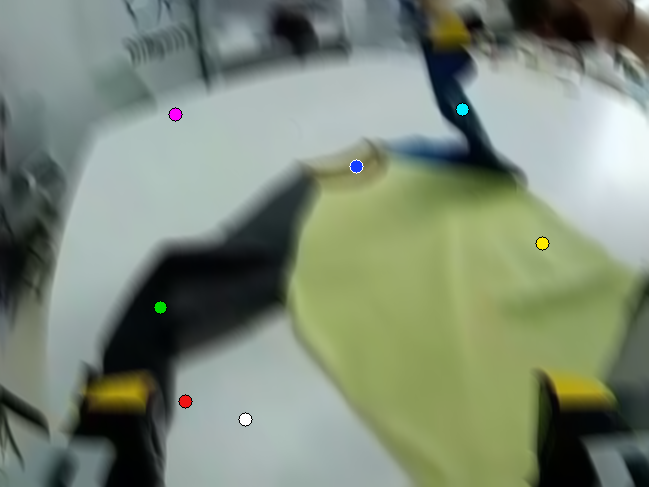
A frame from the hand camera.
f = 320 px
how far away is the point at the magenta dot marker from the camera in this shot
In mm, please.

Its depth is about 750 mm.

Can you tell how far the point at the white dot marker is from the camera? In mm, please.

Maybe 206 mm.

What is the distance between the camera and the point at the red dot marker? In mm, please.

Roughly 217 mm.

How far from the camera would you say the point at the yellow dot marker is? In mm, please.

The camera is 304 mm from the point at the yellow dot marker.

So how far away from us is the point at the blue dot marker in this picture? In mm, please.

Depth: 440 mm.

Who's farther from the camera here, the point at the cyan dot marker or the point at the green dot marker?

The point at the cyan dot marker.

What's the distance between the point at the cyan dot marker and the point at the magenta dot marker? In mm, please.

It's about 736 mm.

